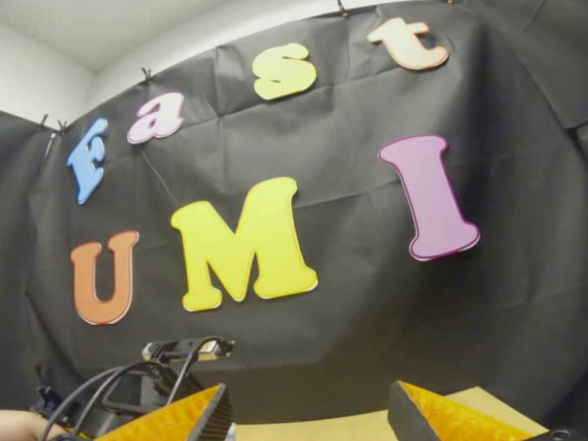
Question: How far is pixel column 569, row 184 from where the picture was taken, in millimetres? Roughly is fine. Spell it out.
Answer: five hundred twenty-one millimetres

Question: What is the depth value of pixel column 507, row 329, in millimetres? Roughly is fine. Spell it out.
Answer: five hundred twenty-eight millimetres

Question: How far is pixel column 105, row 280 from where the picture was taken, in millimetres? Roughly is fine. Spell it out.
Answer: eight hundred nine millimetres

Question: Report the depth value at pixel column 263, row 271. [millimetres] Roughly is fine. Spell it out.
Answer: seven hundred ten millimetres

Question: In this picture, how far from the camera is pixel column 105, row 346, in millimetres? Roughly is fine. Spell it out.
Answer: seven hundred twenty millimetres

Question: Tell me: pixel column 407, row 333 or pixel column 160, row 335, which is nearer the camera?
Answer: pixel column 407, row 333

